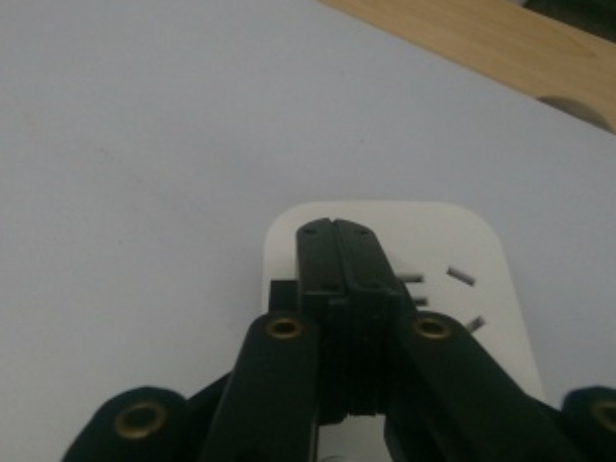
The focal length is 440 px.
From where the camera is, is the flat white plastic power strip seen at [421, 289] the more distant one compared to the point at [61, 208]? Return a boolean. false
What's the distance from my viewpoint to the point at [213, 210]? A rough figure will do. It's roughly 6 in from the lens.
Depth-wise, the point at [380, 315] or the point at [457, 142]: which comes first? Going with the point at [380, 315].
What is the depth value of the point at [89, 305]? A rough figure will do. That's 5 in.
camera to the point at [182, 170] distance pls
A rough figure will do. Roughly 7 in.
